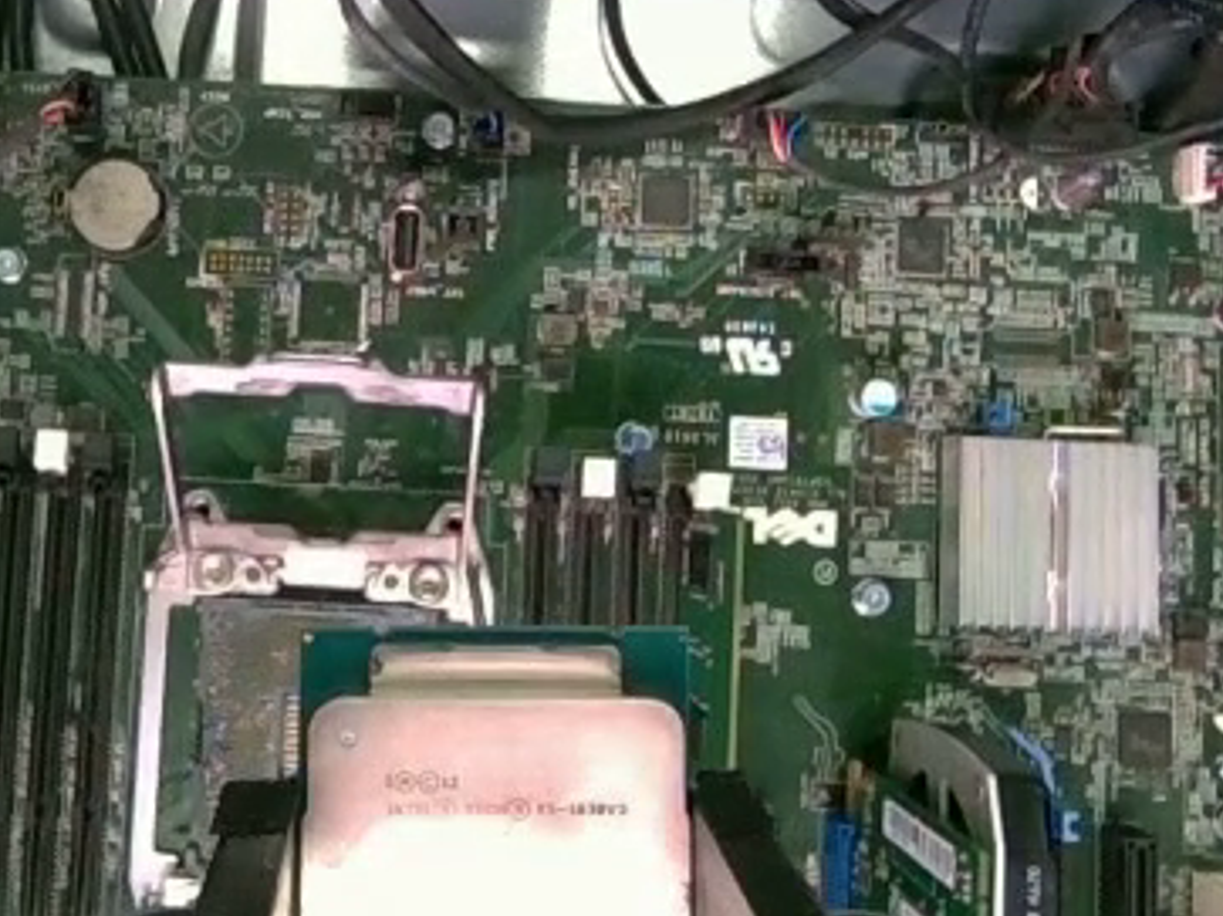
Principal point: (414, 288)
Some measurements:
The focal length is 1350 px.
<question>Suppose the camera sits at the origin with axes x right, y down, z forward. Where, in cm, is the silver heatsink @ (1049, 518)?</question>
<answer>(13.6, 5.0, 28.6)</answer>
